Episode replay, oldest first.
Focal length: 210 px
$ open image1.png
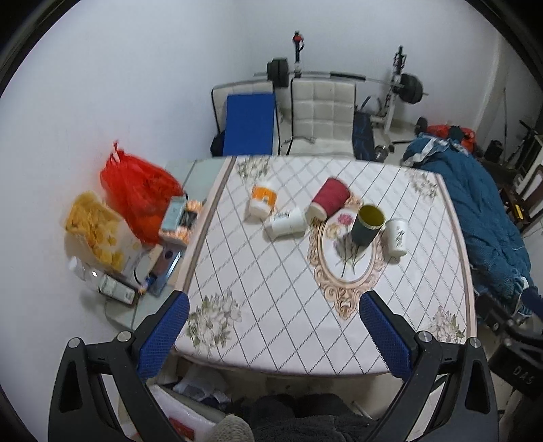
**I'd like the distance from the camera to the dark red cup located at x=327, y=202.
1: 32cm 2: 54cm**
2

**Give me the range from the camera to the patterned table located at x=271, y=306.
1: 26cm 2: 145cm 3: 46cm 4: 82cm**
3

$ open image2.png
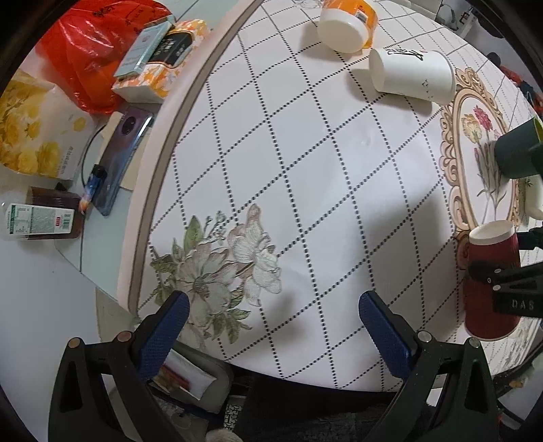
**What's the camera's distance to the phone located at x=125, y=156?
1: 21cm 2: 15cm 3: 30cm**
1

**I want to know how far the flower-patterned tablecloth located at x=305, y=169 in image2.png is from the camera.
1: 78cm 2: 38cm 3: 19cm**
3

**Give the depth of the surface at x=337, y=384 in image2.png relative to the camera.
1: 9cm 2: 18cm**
2

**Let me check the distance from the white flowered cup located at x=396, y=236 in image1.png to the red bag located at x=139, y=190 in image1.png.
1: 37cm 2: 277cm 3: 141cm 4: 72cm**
4

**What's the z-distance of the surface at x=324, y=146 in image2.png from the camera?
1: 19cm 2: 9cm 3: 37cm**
1

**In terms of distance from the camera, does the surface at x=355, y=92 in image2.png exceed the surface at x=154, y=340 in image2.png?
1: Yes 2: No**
1

